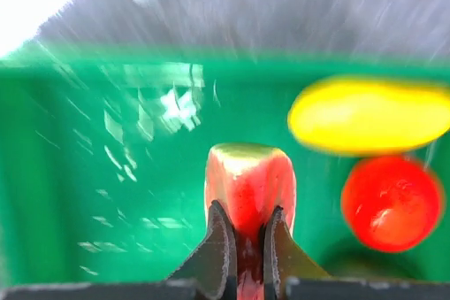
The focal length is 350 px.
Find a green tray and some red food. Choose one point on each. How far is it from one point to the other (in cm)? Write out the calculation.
Green tray: at (97, 141), depth ≈ 29.8 cm
Red food: at (392, 198), depth ≈ 27.2 cm
Difference in the image plane ≈ 25.0 cm
Depth difference = 29.8 - 27.2 = 2.6 cm
Straight-line distance = sqrt(difference in the image plane^2 + depth difference^2) = sqrt(25.0^2 + 2.6^2) = 25.1 cm
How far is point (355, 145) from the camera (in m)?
0.255
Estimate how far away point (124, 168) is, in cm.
30.7
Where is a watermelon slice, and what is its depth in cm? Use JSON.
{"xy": [248, 176], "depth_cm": 11.2}
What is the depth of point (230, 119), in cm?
30.1
